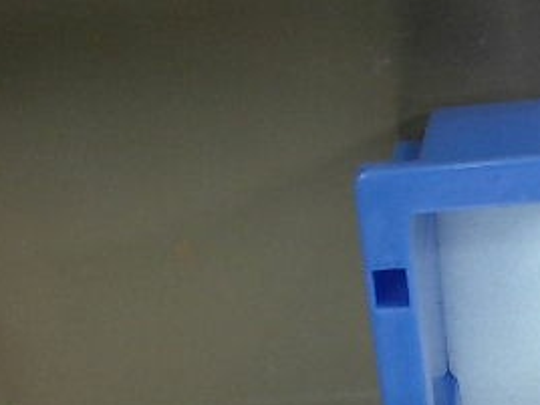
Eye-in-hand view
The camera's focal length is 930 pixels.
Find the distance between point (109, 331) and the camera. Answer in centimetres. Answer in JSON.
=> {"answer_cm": 37.4}
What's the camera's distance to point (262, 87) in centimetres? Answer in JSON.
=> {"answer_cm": 33.2}
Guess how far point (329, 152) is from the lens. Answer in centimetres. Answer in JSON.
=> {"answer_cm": 33.4}
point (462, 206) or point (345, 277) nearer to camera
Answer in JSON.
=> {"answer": "point (462, 206)"}
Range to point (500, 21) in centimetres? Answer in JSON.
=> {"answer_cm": 30.9}
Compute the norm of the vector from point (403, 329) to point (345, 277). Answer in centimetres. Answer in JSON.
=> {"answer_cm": 12.3}
